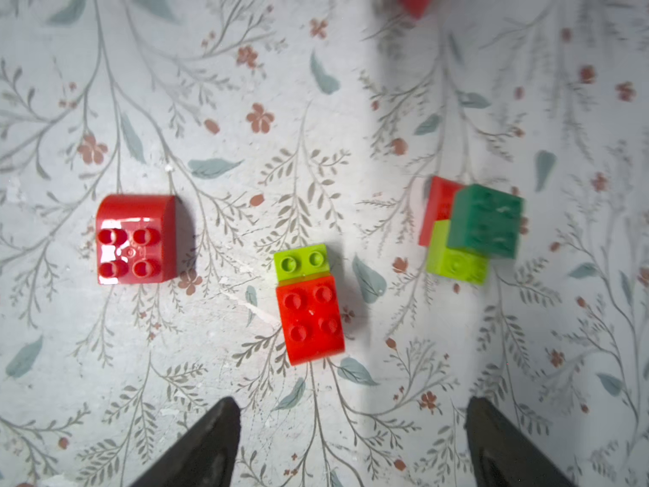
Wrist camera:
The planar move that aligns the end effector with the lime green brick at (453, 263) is 0.056 metres right and 0.006 metres up.
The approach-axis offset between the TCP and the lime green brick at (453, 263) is 0.087 metres.
